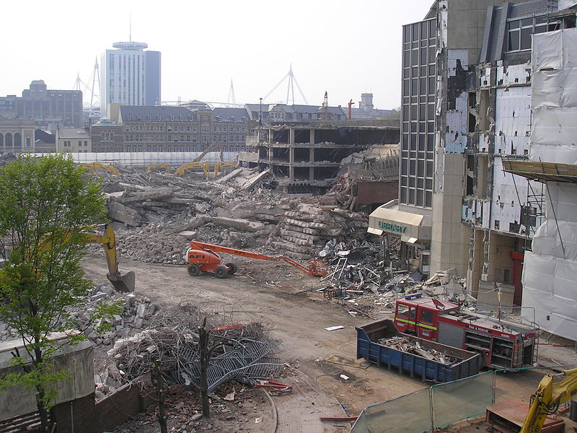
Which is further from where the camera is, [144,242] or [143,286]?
[144,242]

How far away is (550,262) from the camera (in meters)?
21.6

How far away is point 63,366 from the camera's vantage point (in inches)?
578

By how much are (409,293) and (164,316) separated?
11.2m

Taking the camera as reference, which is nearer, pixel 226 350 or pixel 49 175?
pixel 49 175

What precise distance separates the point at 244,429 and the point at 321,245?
20583 millimetres

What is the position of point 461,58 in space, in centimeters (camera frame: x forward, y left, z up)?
(2706, -739, 674)

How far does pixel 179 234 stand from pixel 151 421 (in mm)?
23416

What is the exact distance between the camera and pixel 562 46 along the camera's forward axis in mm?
20750

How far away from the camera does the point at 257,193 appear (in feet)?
197

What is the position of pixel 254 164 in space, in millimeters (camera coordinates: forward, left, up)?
(75688, 3995, 6143)

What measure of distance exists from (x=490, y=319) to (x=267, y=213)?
23.6 m

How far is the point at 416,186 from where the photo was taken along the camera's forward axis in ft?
103

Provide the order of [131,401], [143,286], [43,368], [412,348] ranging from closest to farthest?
[43,368] → [131,401] → [412,348] → [143,286]

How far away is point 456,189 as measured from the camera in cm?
2767

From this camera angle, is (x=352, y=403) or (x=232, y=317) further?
(x=232, y=317)

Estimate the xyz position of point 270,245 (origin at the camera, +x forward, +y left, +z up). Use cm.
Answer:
(3803, 106, -171)

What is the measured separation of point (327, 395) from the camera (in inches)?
700

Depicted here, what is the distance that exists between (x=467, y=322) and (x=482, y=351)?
99cm

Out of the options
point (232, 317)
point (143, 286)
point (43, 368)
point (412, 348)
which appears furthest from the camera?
point (143, 286)

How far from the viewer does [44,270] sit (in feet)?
42.3

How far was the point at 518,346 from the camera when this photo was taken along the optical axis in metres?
18.3

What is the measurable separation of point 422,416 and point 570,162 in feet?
34.0
